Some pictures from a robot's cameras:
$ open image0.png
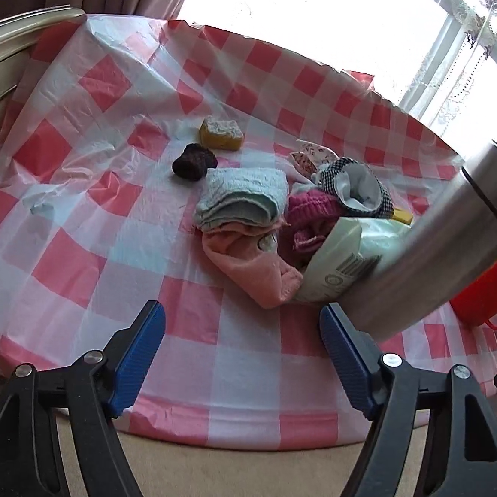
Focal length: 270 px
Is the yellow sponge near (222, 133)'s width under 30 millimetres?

no

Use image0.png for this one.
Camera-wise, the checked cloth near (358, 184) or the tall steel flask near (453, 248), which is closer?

the tall steel flask

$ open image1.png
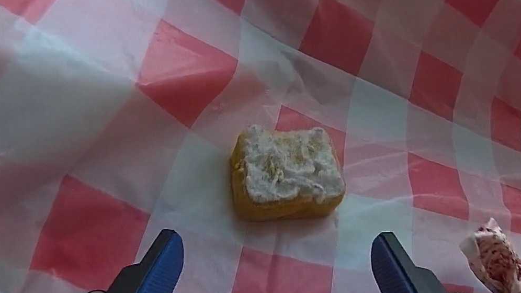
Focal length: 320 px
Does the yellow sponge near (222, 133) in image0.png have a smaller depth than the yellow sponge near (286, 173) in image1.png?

no

